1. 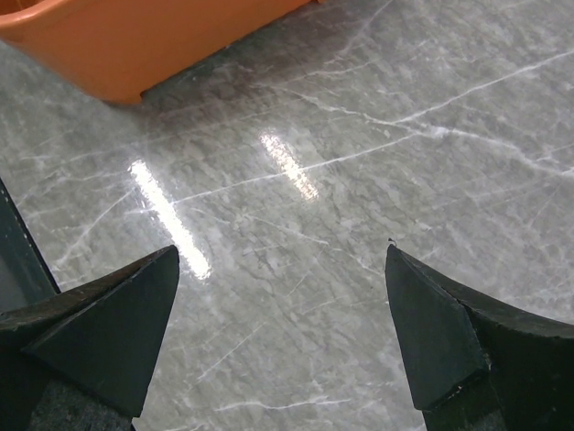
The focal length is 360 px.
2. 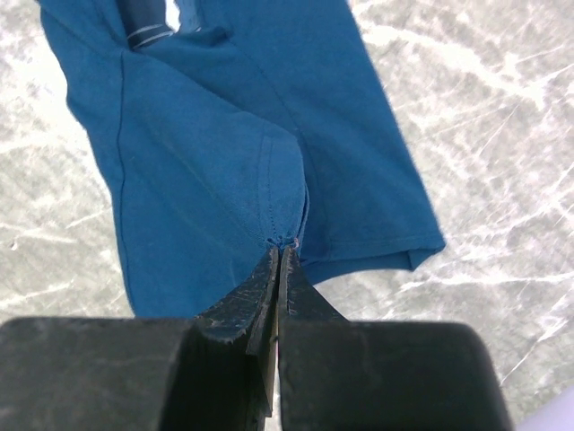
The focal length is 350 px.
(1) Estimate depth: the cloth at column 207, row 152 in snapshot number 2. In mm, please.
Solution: 206
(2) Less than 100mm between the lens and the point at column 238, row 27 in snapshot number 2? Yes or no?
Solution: no
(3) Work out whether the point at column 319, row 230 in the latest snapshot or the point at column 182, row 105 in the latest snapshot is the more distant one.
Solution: point at column 319, row 230 in the latest snapshot
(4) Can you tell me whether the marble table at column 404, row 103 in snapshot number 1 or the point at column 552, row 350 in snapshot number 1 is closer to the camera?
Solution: point at column 552, row 350 in snapshot number 1
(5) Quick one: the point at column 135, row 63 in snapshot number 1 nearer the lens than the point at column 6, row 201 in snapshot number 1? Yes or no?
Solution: yes
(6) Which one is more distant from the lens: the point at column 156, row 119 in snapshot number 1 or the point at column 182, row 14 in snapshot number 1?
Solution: point at column 156, row 119 in snapshot number 1
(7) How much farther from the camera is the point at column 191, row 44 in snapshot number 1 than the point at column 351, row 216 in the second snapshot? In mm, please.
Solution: 72
